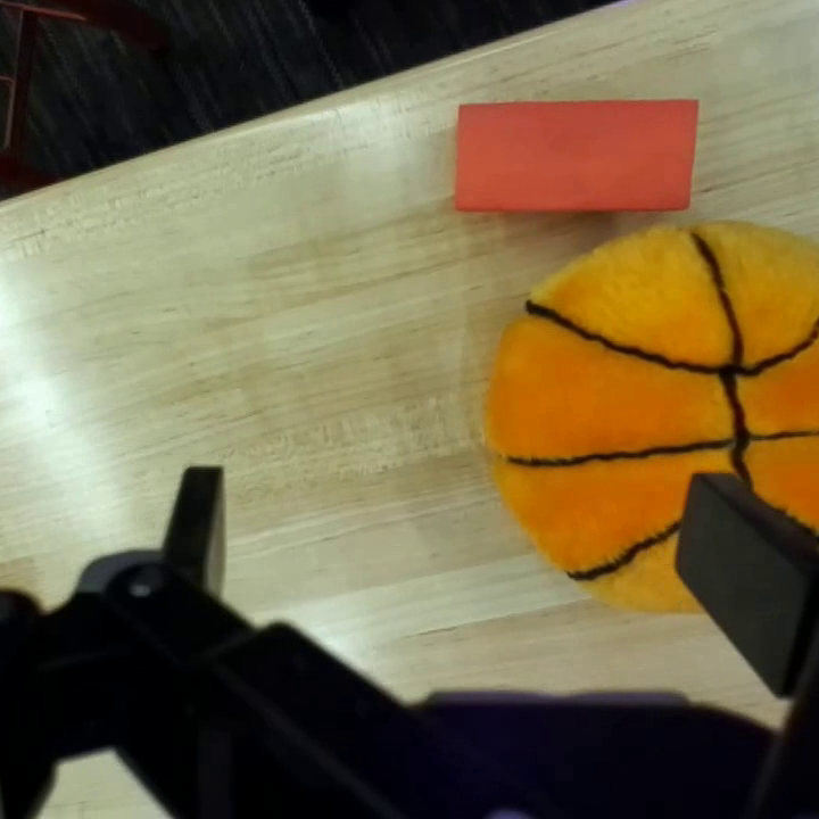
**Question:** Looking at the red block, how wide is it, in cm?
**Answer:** 3.7 centimeters

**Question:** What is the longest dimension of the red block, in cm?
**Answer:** 8.0 centimeters

